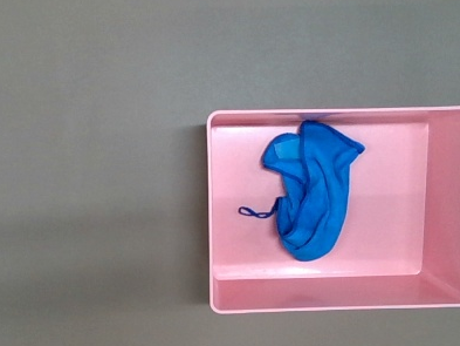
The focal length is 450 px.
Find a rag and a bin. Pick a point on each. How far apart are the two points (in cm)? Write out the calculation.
Rag: pixel (311, 196), depth ≈ 61.0 cm
Bin: pixel (344, 294), depth ≈ 60.1 cm
Gap in the image plane ≈ 13.8 cm
Depth gap = 61.0 - 60.1 = 0.9 cm
Distance = √(gap in the image plane² + depth gap²) = √(13.8² + 0.9²) = 13.8 cm
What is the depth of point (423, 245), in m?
0.643
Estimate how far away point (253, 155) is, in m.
0.624
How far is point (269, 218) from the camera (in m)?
0.638
